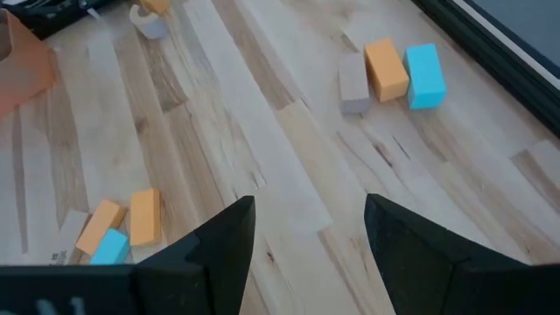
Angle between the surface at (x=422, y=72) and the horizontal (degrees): 1
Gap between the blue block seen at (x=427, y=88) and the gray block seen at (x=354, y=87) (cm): 3.8
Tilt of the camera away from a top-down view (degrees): 25
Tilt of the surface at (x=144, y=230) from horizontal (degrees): 0
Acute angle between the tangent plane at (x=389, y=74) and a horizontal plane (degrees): 0
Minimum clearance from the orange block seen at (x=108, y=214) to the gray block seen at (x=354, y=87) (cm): 27.7
